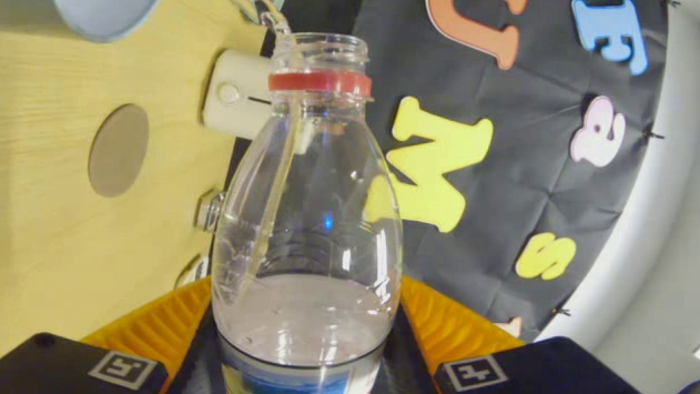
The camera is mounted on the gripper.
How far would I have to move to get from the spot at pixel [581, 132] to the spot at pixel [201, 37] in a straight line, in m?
1.099
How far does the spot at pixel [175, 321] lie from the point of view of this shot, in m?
0.104
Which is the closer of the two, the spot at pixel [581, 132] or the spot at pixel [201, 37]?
spot at pixel [201, 37]
